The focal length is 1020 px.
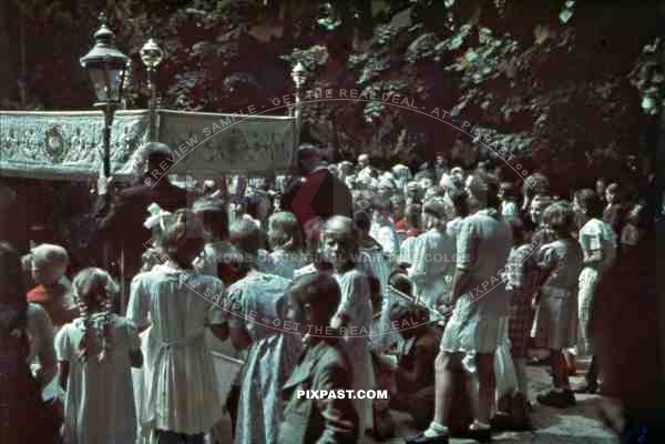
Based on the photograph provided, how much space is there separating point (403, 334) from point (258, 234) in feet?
2.97

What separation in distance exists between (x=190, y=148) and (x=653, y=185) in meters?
2.25

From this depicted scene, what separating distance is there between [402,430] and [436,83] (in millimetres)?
1657

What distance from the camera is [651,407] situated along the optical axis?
4.43m

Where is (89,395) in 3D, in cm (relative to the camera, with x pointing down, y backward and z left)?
(75, -438, 105)

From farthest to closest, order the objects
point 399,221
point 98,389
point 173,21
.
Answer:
1. point 399,221
2. point 173,21
3. point 98,389

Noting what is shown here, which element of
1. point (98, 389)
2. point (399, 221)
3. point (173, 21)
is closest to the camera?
point (98, 389)

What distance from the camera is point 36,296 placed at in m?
4.77

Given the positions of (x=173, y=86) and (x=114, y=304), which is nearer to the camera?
(x=114, y=304)

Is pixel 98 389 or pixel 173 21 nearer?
pixel 98 389

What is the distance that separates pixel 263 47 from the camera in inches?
200

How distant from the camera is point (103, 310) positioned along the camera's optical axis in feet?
14.1

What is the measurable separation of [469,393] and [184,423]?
1452 mm

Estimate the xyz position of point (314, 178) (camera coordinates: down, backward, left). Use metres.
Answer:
(-0.22, -5.08, 0.09)

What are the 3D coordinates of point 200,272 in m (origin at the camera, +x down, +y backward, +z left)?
(0.23, -4.61, 0.60)

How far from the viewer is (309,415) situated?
396 centimetres

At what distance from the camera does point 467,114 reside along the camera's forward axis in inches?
192

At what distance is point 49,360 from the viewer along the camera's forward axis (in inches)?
178

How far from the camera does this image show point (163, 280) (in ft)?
14.2

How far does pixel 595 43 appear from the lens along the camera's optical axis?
14.9 ft

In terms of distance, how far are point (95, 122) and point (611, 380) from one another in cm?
284

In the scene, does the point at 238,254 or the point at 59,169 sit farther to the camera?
the point at 59,169

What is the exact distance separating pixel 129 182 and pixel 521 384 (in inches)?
89.6
